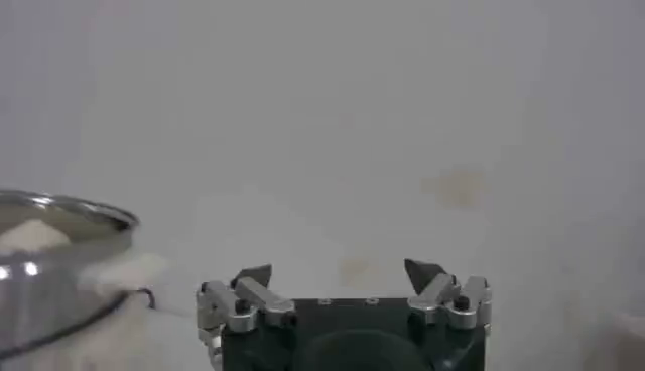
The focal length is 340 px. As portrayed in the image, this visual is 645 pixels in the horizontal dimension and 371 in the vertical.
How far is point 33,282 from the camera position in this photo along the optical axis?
0.236m

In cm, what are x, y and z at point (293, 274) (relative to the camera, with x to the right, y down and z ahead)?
(-5.8, 14.7, 59.4)

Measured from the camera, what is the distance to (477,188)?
556 mm

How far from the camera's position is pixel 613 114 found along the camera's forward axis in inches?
20.81

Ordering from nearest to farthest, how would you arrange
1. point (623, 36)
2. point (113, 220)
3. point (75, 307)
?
point (75, 307) < point (113, 220) < point (623, 36)

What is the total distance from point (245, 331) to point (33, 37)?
78.7cm

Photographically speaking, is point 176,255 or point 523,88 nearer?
point 523,88

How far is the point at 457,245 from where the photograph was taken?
1.857ft

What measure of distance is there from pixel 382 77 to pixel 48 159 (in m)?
0.625

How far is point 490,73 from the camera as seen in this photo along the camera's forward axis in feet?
1.775

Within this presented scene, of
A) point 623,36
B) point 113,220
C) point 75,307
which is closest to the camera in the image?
point 75,307

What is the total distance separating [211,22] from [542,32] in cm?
55.5

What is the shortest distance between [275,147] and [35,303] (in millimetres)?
399

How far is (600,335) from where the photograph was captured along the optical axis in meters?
0.550

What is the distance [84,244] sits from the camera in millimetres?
265

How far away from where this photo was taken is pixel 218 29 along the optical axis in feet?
1.920

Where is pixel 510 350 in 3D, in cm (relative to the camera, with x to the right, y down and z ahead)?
(31.6, 27.2, 56.8)

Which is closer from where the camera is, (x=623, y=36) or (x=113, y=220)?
(x=113, y=220)

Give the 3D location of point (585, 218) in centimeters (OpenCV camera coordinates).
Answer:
(42.4, 4.3, 54.2)

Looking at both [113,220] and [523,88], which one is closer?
[113,220]

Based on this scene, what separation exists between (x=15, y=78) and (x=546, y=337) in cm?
105.9

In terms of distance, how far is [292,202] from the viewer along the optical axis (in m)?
0.586
